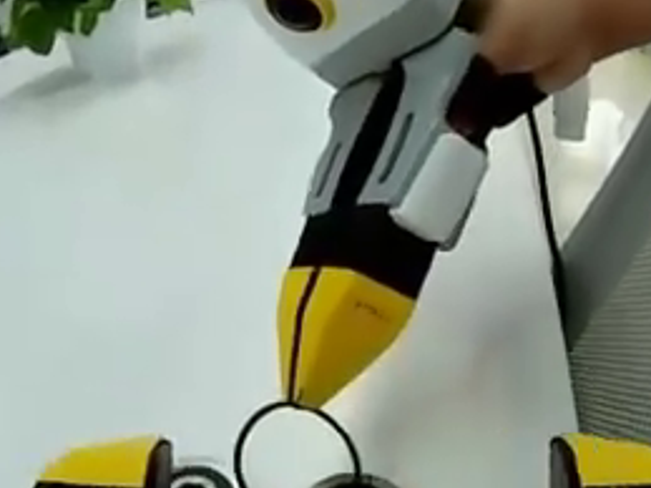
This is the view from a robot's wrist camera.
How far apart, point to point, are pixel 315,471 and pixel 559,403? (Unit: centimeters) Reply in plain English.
The 3D distance between pixel 315,471 and pixel 559,403 comes to 11.0 centimeters.
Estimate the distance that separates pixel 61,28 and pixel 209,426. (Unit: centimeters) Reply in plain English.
The distance of pixel 61,28 from pixel 209,426 is about 72.9 centimeters.
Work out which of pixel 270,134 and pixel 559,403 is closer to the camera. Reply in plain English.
Weighing pixel 270,134 against pixel 559,403 for camera distance, the nearer is pixel 559,403.
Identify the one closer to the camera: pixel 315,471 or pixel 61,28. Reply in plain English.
Of the two, pixel 315,471 and pixel 61,28, the one nearest the camera is pixel 315,471.
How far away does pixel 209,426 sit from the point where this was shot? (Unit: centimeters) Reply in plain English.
The photo places pixel 209,426 at a depth of 22.2 centimeters.
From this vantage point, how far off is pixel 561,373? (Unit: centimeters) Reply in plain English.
The z-distance from the camera to pixel 561,373 is 22.7 centimeters.
